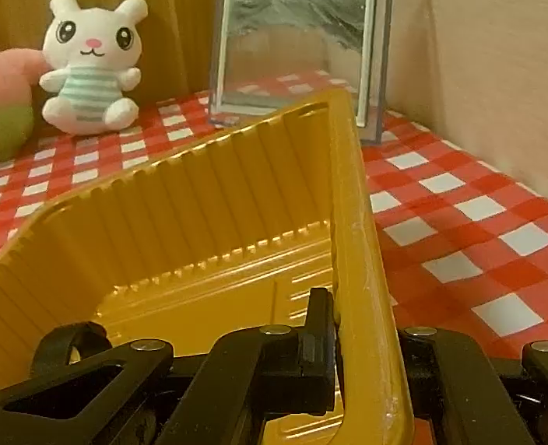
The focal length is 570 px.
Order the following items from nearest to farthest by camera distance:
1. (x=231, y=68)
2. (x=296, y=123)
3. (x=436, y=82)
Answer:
1. (x=296, y=123)
2. (x=436, y=82)
3. (x=231, y=68)

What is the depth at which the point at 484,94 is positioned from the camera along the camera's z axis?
425 mm

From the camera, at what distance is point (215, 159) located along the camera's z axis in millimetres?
292

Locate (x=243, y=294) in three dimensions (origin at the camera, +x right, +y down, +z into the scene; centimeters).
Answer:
(-1.5, 3.4, 27.5)

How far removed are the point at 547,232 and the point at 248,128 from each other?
192 mm

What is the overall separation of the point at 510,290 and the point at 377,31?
0.264 metres

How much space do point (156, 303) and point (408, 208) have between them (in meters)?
0.188

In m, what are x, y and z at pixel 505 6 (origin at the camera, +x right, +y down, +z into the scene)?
(0.160, -0.150, 0.362)

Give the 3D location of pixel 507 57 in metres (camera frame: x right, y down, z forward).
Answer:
(0.165, -0.117, 0.378)

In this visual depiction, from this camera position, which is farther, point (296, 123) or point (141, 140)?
point (141, 140)

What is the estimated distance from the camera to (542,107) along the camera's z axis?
35.3 centimetres

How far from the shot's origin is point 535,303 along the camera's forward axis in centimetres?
27.2

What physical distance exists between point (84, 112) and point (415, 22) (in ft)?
1.249

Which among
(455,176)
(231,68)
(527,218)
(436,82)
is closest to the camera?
(527,218)

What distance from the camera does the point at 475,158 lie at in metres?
0.443

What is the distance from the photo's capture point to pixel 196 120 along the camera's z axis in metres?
0.654

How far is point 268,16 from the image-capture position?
1.759 ft

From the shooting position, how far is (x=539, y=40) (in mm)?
335

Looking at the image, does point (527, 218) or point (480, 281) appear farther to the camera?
point (527, 218)

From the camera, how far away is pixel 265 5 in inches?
21.17

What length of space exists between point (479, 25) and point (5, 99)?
0.521 metres

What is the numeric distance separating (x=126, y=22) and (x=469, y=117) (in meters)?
0.431

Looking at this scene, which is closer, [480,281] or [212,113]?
[480,281]
